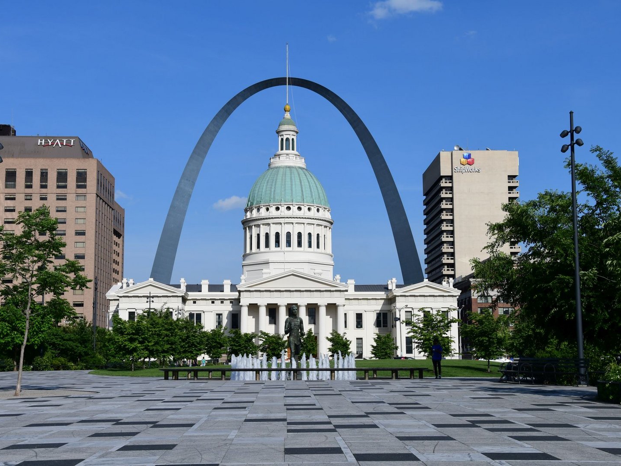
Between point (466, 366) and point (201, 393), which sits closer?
point (201, 393)

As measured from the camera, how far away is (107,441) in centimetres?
1595

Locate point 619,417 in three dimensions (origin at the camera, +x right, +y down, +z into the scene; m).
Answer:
(8.02, 4.79, 20.10)

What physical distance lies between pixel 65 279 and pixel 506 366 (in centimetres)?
2365

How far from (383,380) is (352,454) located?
104 feet

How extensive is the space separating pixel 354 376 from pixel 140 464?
117 ft

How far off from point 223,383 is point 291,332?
273 inches

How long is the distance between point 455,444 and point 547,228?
99.2 ft

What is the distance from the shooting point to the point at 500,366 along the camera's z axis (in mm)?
43173

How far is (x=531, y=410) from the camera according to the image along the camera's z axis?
878 inches

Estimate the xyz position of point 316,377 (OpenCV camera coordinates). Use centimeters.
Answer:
(37, 910, 4845)

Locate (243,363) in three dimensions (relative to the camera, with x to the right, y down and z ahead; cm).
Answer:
(-445, 872, 5128)

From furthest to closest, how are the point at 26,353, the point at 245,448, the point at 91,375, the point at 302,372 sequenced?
the point at 26,353
the point at 91,375
the point at 302,372
the point at 245,448

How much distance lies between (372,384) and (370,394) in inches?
369

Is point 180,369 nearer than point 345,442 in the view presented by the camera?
No

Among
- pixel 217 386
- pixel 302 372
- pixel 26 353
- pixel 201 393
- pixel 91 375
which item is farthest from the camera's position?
pixel 26 353

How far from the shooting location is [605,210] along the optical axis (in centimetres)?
4034

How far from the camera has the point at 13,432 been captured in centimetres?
1775

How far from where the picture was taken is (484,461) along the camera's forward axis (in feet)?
42.5

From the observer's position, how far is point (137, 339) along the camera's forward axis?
243 ft

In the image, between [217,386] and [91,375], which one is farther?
[91,375]

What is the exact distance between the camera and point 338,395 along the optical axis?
30115mm

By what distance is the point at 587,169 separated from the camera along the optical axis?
4052 cm
